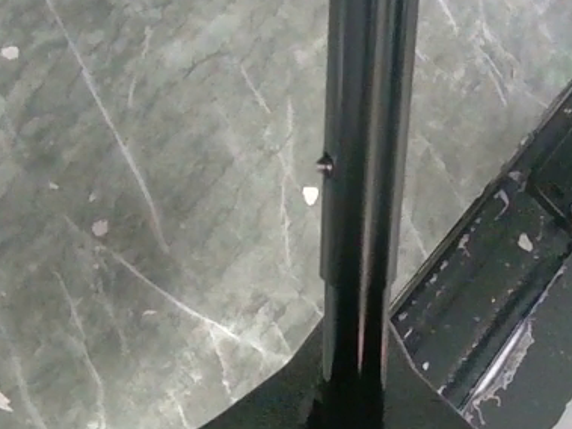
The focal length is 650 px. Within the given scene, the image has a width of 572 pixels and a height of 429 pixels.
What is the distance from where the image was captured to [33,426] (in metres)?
0.300

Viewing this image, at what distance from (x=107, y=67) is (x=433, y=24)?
0.194m

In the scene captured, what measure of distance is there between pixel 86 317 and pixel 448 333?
18.8 centimetres

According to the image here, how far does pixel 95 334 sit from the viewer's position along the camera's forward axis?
315mm

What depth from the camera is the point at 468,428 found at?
8.2cm

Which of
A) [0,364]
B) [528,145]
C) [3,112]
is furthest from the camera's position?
[528,145]

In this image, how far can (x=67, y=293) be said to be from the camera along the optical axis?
1.040 ft

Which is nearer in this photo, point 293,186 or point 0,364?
point 0,364

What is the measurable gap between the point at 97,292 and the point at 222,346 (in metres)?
0.064

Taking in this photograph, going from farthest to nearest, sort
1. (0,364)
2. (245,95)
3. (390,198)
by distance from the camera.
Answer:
(245,95)
(0,364)
(390,198)

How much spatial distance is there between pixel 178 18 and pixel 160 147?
0.073m

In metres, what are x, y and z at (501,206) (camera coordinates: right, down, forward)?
(0.132, -0.005, 0.384)

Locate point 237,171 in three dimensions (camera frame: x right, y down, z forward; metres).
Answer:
(-0.024, -0.022, 0.351)

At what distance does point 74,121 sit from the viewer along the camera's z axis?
0.338 meters

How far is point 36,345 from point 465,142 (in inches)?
10.07

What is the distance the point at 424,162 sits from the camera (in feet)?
1.246

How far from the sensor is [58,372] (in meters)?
0.308

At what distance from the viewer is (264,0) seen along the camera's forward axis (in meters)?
0.380

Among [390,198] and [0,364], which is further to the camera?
[0,364]

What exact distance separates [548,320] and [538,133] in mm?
121

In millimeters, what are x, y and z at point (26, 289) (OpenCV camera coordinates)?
(-116, 34, 314)

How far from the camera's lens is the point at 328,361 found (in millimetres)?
102

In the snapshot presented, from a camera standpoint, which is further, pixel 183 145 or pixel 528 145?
pixel 528 145
